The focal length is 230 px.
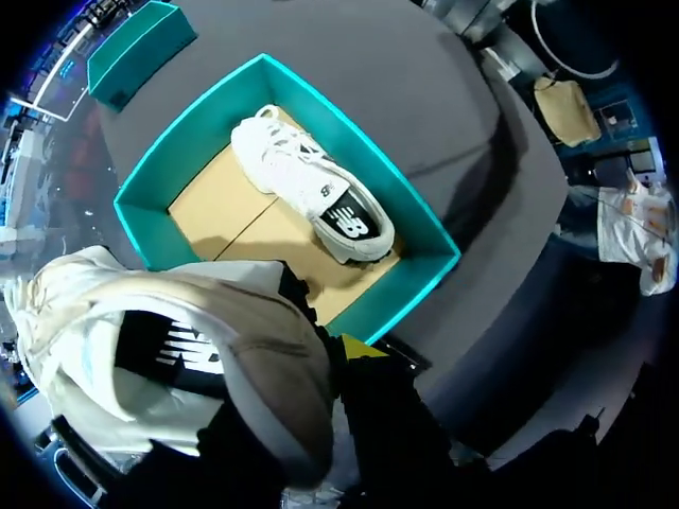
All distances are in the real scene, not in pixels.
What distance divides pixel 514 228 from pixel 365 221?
14.58 inches

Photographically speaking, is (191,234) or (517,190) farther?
(517,190)

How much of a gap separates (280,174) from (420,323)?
347mm

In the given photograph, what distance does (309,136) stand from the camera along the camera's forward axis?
339 mm

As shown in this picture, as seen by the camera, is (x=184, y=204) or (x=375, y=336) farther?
(x=184, y=204)

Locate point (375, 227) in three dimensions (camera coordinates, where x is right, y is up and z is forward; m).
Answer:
(0.060, 0.036, 0.308)

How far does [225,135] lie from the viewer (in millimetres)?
308

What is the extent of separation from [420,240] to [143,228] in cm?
40.2

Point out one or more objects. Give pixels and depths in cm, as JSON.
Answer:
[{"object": "white sneaker", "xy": [313, 196], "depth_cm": 25.3}]

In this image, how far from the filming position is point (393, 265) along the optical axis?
1.197 ft

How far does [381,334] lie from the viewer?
233mm

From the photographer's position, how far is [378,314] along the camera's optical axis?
0.876 ft

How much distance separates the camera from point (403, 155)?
1.172 ft

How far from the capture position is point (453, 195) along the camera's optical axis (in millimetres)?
367

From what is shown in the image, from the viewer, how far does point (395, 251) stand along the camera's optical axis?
1.192 feet

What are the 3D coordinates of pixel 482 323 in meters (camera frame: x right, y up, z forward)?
(0.330, -0.155, 0.395)

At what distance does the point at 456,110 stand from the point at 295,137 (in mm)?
361

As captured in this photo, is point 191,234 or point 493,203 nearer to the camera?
point 191,234
